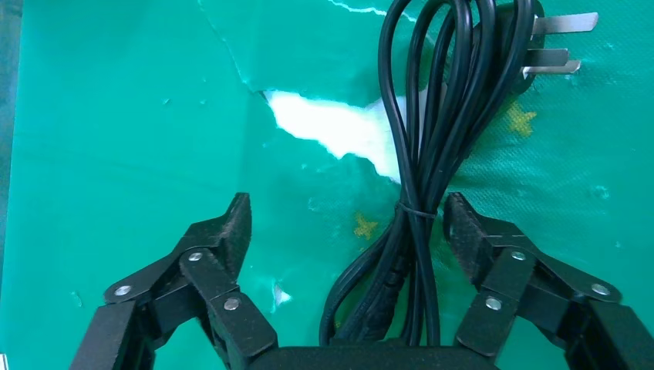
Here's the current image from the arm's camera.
Operator: Work out how far the spot at (564,331) is from the camera's viewpoint.
[A] 211 millimetres
[B] 49 millimetres
[C] 102 millimetres
Robot: C
Operator: What's the z-distance of the spot at (587,98) from the camera?
[A] 56 millimetres
[B] 34 millimetres
[C] 92 millimetres
[D] 151 millimetres
Robot: D
Operator: Estimate the distance between the camera and the spot at (148,49).
[A] 856 millimetres
[B] 239 millimetres
[C] 452 millimetres
[D] 1621 millimetres
Robot: B
Operator: Who is nearer to the camera, the spot at (609,277) or the spot at (109,207)?
[A] the spot at (109,207)
[B] the spot at (609,277)
Robot: B
Operator: Which object, the spot at (544,181) or the spot at (136,158), has more distance to the camera?
[A] the spot at (136,158)
[B] the spot at (544,181)
Robot: A
